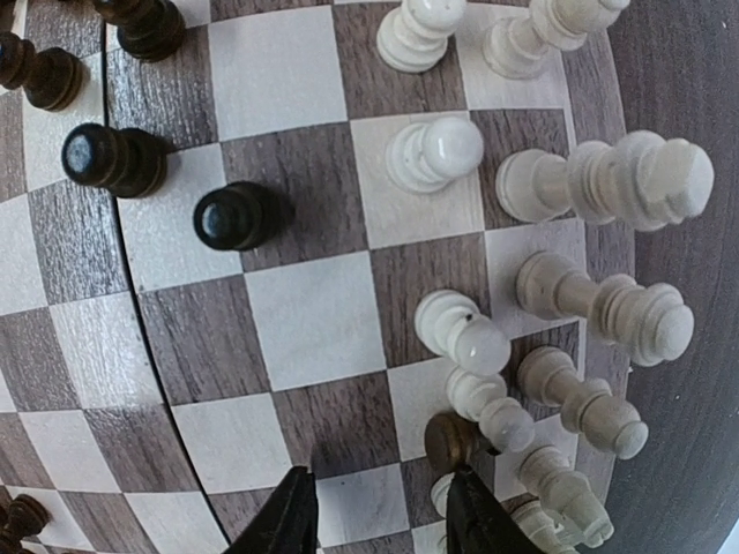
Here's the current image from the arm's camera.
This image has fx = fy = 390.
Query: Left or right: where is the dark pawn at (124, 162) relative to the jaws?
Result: Going by the photo, left.
